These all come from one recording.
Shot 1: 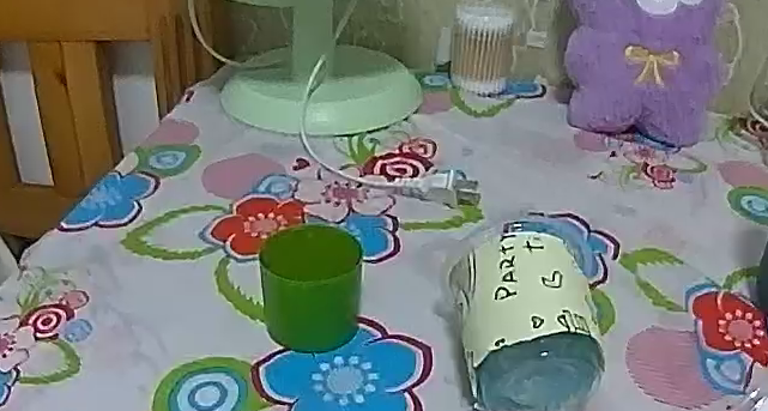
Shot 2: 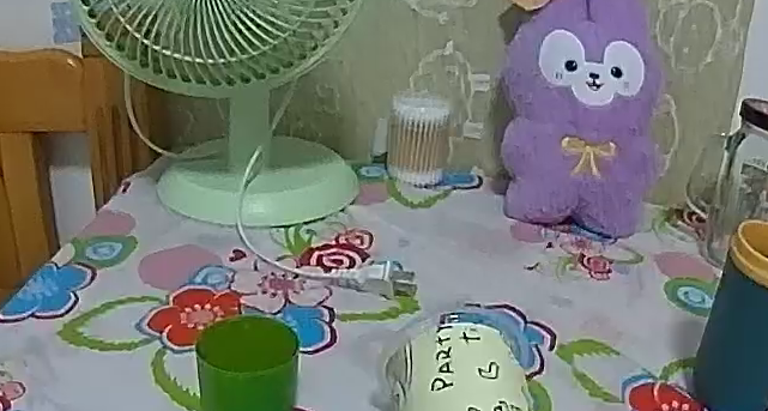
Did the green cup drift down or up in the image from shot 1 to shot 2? down
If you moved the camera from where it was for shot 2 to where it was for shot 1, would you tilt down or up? down
